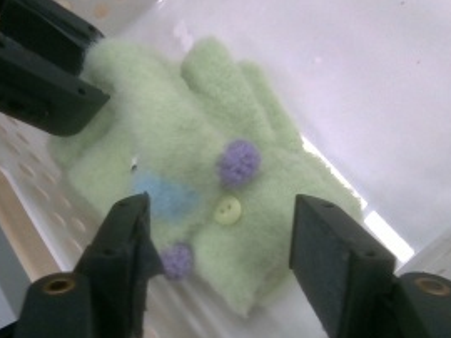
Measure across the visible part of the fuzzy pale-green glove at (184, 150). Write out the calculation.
Real size ≈ 11.4 cm
Edges: (98, 43), (285, 274)
Size in pixels = sqrt((285 - 98)^2 + (274 - 43)^2) = 297 px
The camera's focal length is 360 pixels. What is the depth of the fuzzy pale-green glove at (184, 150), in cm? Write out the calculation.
Distance from the camera = focal length * real size / size in pixels = 360 * 11.4 / 297 = 13.8 cm
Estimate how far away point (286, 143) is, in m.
0.15
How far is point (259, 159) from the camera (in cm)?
13.3
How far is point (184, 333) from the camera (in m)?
0.17
